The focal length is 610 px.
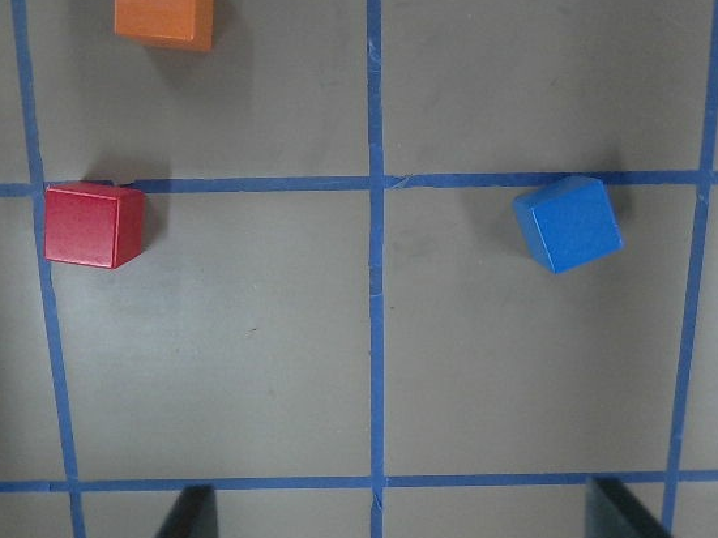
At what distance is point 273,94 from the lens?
427 millimetres

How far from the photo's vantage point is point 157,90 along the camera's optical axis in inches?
16.79

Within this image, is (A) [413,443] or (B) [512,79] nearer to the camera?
(B) [512,79]

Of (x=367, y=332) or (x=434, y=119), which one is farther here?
(x=367, y=332)

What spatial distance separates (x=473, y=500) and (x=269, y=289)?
23.9 cm

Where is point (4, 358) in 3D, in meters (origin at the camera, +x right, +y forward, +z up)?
(-0.274, 0.466, -0.069)

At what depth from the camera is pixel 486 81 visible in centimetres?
42.7

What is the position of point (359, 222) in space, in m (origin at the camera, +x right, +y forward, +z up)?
(0.000, 0.447, 0.034)

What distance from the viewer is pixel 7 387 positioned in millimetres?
470

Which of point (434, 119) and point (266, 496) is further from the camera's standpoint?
point (266, 496)

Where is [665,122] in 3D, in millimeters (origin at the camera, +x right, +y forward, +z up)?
(217, 434, 104)

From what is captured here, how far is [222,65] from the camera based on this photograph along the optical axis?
423mm

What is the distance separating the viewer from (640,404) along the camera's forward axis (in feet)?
1.570

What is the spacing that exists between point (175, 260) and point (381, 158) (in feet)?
0.558

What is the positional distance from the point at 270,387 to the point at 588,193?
27.0 cm

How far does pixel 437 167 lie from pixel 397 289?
0.094 m

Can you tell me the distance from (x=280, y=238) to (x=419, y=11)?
0.186 m

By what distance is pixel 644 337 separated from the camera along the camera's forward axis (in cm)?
46.7

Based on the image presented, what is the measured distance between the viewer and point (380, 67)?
0.425m

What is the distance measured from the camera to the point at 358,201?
443 millimetres

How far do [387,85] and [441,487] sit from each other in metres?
0.316
